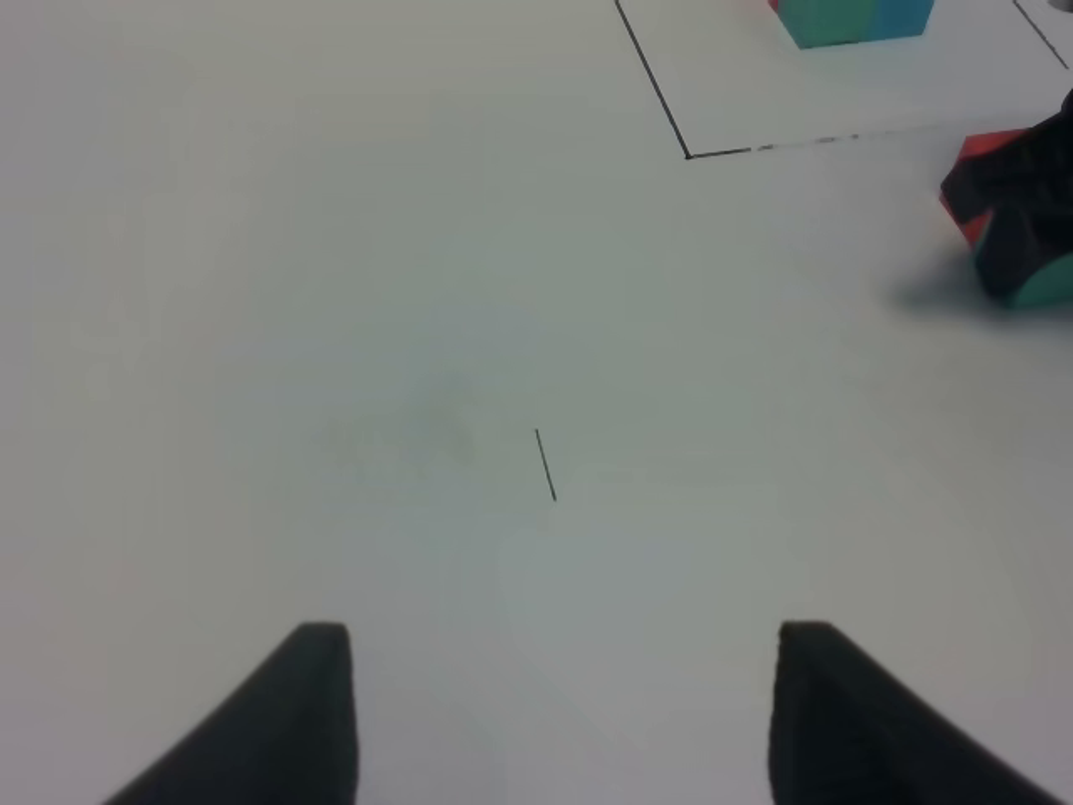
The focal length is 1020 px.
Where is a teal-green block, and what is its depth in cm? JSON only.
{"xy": [817, 24], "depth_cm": 59.3}
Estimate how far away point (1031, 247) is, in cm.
43.8
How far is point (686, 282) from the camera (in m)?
0.481
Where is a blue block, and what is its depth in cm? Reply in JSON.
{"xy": [892, 24], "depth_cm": 59.6}
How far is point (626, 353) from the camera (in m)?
0.455
